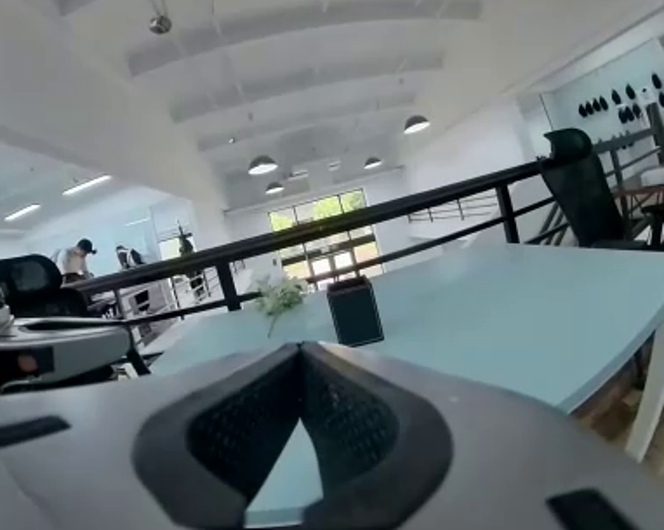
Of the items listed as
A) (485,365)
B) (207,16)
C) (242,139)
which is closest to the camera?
(485,365)

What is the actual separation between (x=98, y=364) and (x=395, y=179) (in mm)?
7557

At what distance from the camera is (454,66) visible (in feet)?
14.381

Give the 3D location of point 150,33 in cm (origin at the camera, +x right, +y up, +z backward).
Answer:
(-221.5, 277.5, -198.6)

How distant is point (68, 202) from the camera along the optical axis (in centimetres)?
422.2

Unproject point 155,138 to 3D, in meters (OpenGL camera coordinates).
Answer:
(-3.057, 2.112, -3.589)

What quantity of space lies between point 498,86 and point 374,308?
548.7 cm

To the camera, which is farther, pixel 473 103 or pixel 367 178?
pixel 367 178

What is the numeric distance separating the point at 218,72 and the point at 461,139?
521.6 centimetres

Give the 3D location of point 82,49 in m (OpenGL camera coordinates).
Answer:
(-2.977, 2.452, -1.636)

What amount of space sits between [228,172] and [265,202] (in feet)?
4.179

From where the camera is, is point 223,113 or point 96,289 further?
point 223,113

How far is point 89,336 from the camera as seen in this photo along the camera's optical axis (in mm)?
148

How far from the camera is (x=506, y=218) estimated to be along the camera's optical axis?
1.264 metres

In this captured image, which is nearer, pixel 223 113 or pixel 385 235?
pixel 223 113

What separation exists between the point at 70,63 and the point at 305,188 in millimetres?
5649

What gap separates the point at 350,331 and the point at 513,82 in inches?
210.50

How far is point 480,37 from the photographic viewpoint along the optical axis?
345.9 centimetres

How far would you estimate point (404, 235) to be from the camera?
7.725 metres

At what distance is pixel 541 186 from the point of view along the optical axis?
311.6 cm

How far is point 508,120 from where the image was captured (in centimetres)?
399.3

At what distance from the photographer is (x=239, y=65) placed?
3.201 meters

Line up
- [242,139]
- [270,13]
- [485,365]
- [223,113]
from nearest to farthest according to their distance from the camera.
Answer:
1. [485,365]
2. [270,13]
3. [223,113]
4. [242,139]
